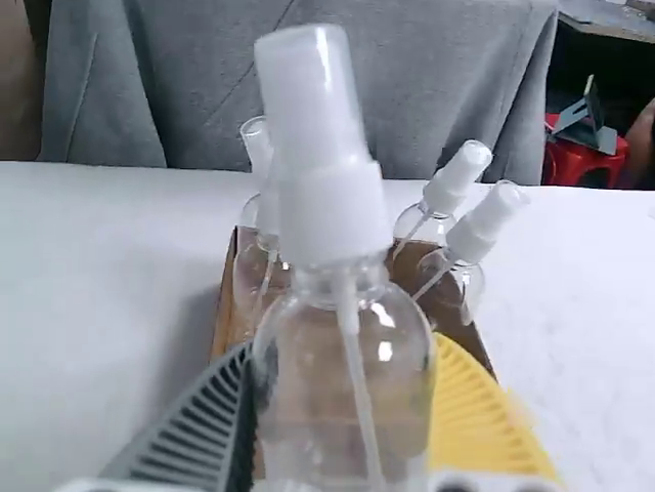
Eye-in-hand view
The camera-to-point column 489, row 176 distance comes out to 578 mm.
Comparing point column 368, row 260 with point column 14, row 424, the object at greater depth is point column 14, row 424.
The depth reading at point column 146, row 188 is 441 mm.
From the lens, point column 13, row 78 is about 833 mm away.
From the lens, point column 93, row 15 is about 370 mm away.
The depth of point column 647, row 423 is 314 mm.
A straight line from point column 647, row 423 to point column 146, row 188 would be 447 mm long.
